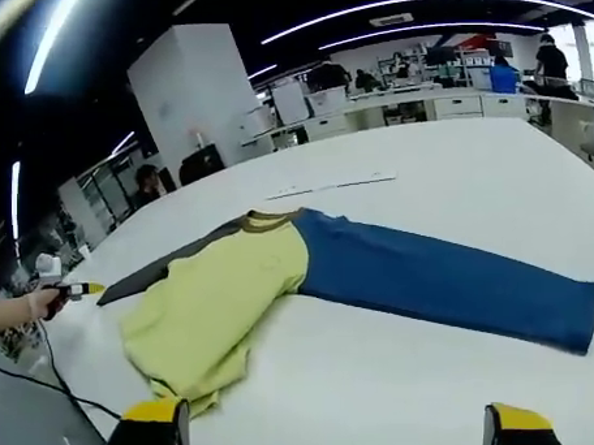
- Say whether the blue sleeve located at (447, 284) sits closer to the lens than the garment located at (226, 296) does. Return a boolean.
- True
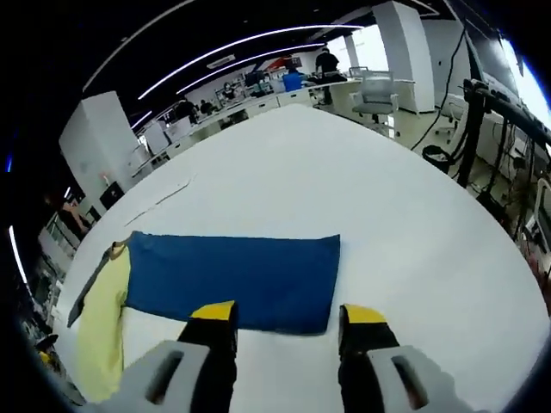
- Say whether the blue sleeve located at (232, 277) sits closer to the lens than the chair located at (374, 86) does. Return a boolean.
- True
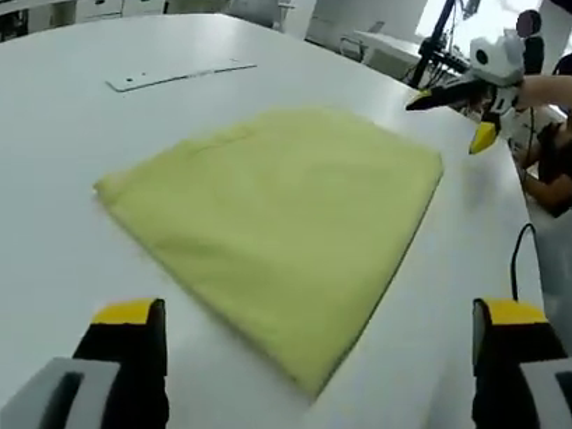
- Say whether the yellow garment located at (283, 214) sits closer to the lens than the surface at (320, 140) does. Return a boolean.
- True
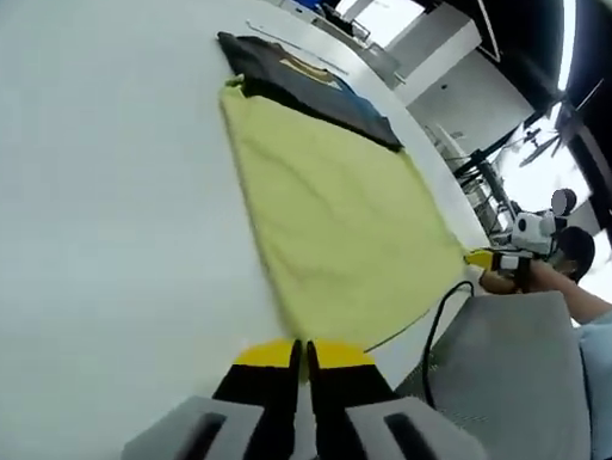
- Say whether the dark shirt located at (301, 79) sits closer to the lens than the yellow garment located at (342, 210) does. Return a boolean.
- False
